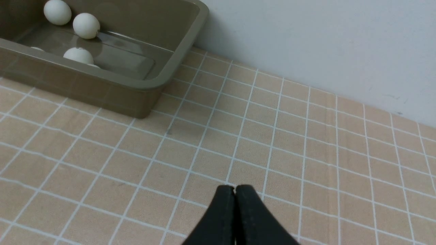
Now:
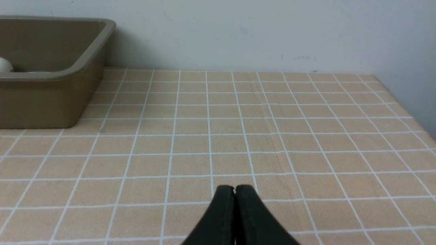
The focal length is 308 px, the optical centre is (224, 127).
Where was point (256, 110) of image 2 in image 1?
[322, 150]
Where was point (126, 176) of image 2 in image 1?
[181, 197]
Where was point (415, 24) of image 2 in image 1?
out of view
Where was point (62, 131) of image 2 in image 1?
[133, 121]
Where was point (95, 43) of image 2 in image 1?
[185, 41]
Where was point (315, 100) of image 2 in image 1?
[388, 156]
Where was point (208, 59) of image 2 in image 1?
[290, 67]
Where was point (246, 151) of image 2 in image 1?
[298, 204]
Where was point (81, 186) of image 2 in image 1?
[139, 196]
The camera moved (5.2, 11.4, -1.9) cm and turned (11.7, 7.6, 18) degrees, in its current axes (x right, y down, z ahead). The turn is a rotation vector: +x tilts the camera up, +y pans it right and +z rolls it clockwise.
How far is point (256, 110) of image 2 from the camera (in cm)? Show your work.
Same point in image 1: (322, 150)
Lens distortion: small
Without the rotation = (322, 150) rotated by (-11.7, -7.6, -18) degrees = (293, 187)
Disparity in y = 187 - 110 = 77 px
Pixels from centre = 187 - 127 = 60 px
Depth = (focal length * move down - pixels from centre * move ahead) / disparity = (308 * 11.4 - 60 * (-1.9)) / 77 = (3511.2 - (-114)) / 77 = 3625.2 / 77 = 47.1 cm
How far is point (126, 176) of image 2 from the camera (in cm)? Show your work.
Same point in image 1: (181, 197)
Lens distortion: small
Without the rotation = (181, 197) rotated by (-11.7, -7.6, -18) degrees = (171, 287)
Disparity in y = 287 - 176 = 111 px
Pixels from centre = 287 - 127 = 160 px
Depth = (focal length * move down - pixels from centre * move ahead) / disparity = (308 * 11.4 - 160 * (-1.9)) / 111 = (3511.2 - (-304)) / 111 = 3815.2 / 111 = 34.4 cm
